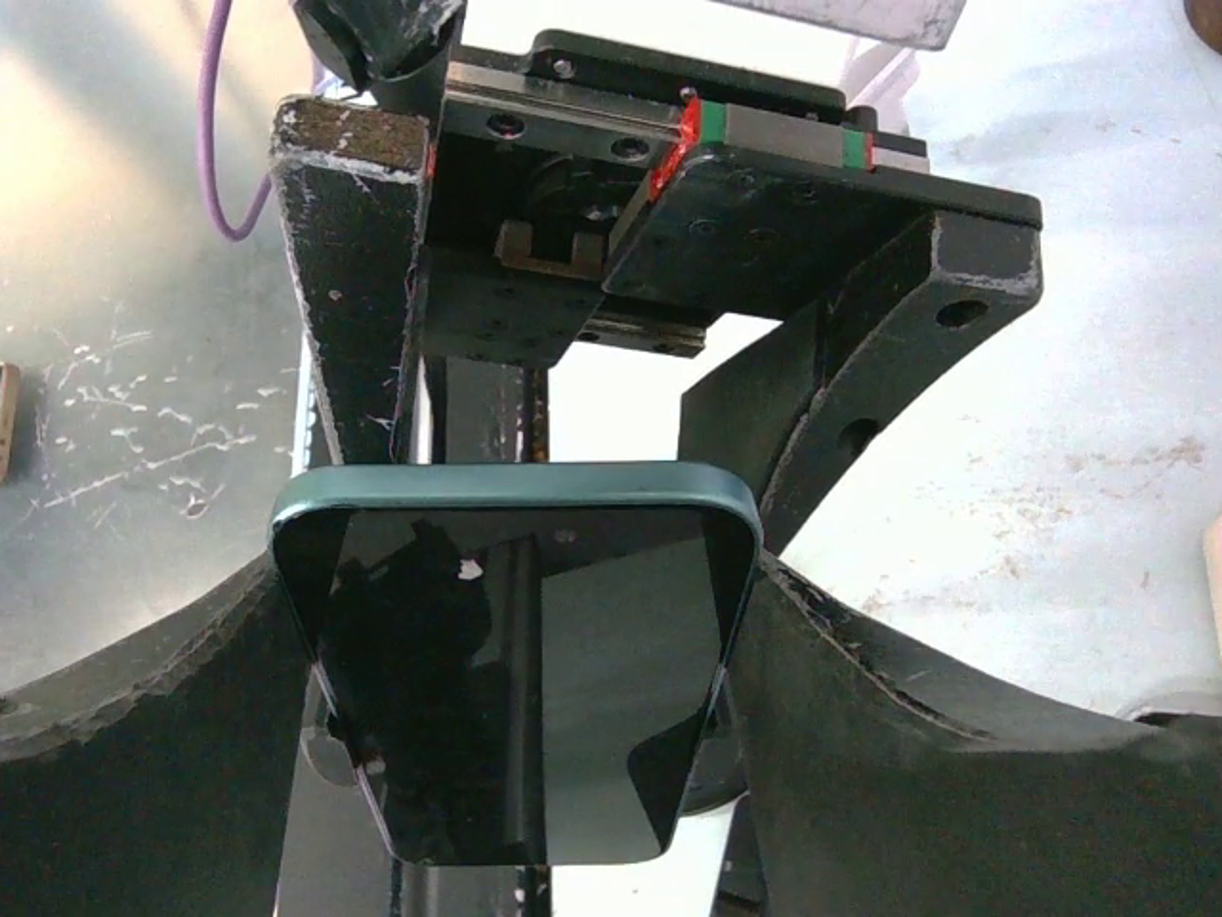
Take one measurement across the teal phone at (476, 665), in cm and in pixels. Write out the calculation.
Real size ≈ 6.6 cm
Edges: (315, 667), (724, 662)
Apparent size = √((724 − 315)² + (667 − 662)²) = 409 px
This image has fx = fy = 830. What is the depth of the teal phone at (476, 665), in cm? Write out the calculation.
Depth = focal length × real size ÷ apparent size = 830 × 6.6 ÷ 409 = 13.4 cm
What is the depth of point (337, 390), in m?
0.145
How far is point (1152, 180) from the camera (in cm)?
36.2
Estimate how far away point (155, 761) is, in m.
0.080
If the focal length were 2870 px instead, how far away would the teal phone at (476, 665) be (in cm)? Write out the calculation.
Depth = focal length × real size ÷ apparent size = 2870 × 6.6 ÷ 409 = 46.3 cm
